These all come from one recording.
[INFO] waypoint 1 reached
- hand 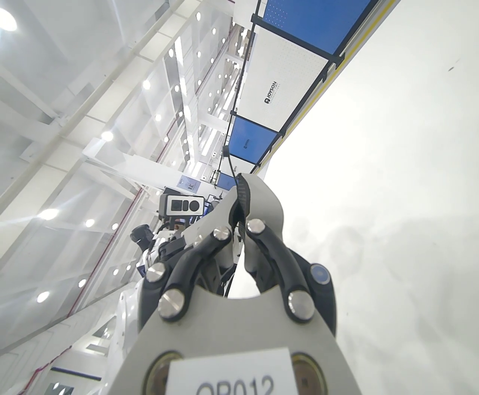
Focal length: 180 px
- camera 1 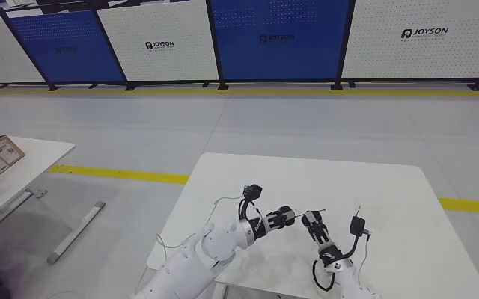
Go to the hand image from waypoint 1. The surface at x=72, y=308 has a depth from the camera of 415.8 centimetres.
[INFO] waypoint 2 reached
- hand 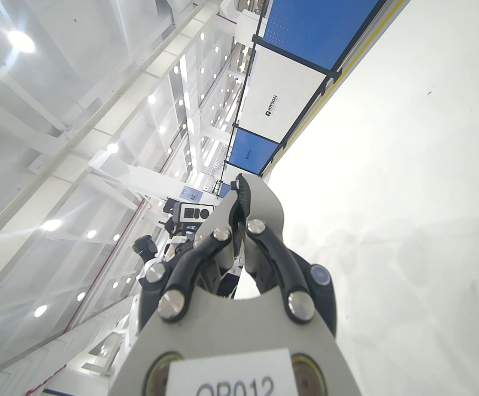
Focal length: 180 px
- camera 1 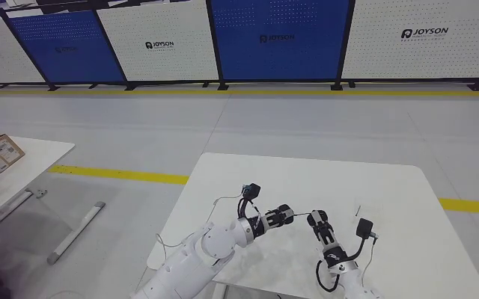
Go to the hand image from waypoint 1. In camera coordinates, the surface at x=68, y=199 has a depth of 355.0 centimetres.
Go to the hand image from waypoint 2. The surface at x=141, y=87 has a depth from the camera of 395.0 centimetres.
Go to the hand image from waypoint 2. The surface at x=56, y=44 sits 263.4 centimetres from the camera.
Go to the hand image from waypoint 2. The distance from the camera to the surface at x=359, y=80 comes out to 31.3 centimetres.
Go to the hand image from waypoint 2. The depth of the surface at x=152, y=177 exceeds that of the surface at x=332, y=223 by 400.6 centimetres.
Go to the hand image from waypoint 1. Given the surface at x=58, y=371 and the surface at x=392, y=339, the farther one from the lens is the surface at x=58, y=371.
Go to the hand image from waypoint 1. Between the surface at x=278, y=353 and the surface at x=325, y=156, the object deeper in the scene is the surface at x=325, y=156.
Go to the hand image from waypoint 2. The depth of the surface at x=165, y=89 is 483.0 centimetres.
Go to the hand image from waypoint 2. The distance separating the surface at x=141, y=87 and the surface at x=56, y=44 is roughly 145.2 centimetres.
